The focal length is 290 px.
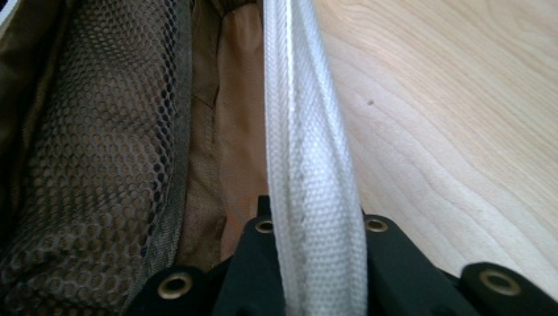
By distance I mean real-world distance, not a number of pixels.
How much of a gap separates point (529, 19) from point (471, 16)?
0.117ft

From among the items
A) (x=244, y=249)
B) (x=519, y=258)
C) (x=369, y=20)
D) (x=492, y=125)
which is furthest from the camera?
(x=369, y=20)

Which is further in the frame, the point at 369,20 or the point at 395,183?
the point at 369,20

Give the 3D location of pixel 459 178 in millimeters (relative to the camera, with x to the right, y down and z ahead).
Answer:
(109, 12, 169)

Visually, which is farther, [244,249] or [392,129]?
[392,129]

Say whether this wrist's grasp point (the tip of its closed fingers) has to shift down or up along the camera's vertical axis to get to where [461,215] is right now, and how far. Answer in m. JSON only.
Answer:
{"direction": "down", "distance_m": 0.024}

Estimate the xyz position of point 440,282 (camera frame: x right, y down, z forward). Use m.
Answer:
(0.033, 0.025, 0.057)

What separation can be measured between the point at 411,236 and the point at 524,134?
0.094 metres

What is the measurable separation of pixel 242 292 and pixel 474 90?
0.203m

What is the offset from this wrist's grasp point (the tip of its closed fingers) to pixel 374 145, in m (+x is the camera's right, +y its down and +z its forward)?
(0.054, -0.017, 0.073)

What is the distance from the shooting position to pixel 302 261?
6.6cm

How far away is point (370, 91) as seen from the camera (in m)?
0.201

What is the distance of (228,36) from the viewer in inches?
9.07

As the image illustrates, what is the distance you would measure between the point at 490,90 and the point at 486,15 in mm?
65

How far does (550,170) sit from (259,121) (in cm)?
17.5

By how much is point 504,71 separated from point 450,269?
0.136 meters

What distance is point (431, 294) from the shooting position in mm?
54

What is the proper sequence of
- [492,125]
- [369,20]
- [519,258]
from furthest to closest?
[369,20] → [492,125] → [519,258]

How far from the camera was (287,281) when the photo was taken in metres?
0.063

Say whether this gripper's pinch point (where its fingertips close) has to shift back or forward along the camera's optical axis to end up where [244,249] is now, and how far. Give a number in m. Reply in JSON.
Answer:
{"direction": "back", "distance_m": 0.042}

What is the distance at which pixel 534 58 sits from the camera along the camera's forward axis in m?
0.188

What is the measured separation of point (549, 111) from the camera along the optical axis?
0.174m

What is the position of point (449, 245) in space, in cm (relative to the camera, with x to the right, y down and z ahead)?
(9.5, 4.8, 15.8)

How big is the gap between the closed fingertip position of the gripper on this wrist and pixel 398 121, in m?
0.109

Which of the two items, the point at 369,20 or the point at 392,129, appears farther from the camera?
the point at 369,20

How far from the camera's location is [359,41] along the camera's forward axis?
0.218m

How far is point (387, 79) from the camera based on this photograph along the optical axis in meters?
0.202
